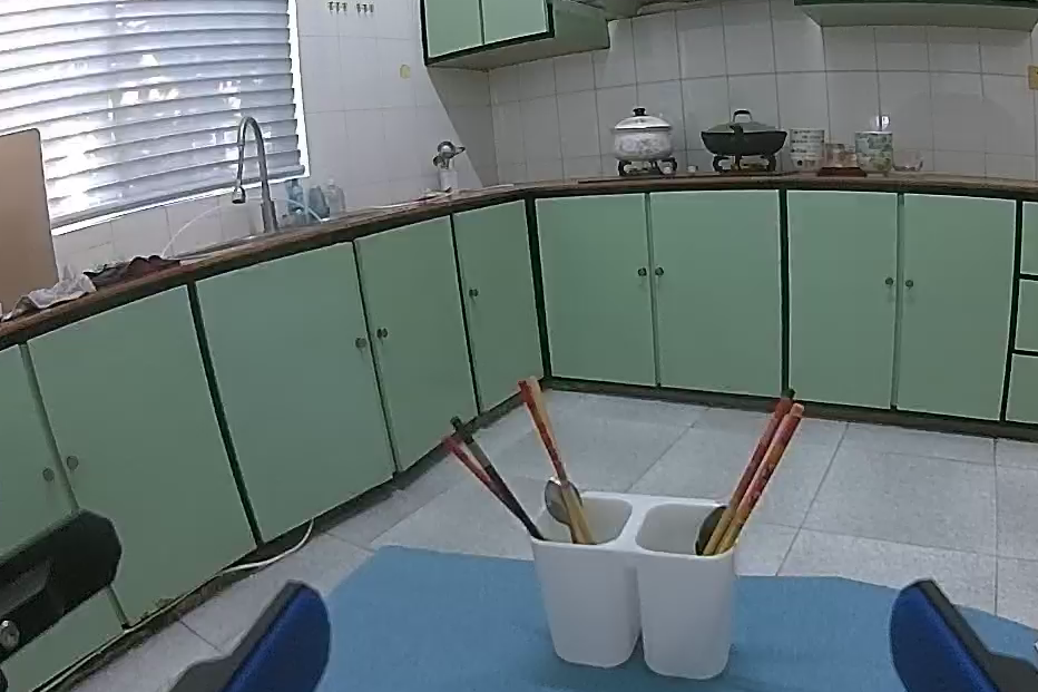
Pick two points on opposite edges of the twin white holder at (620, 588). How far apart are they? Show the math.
Actual span ≈ 14.2 cm
Opposite edges: (538, 576), (733, 592)
Span in the image = sqrt((733 - 538)^2 + (592 - 576)^2) = 196 px
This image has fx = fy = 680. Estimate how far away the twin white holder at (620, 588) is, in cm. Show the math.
Depth = focal length * actual span / span in the image = 680 * 14.2 / 196 = 49.3 cm
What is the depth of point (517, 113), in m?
2.897
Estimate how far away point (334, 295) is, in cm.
165.8
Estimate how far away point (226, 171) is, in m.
1.848
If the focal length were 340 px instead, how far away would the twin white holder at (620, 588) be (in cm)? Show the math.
Depth = focal length * actual span / span in the image = 340 * 14.2 / 196 = 24.6 cm
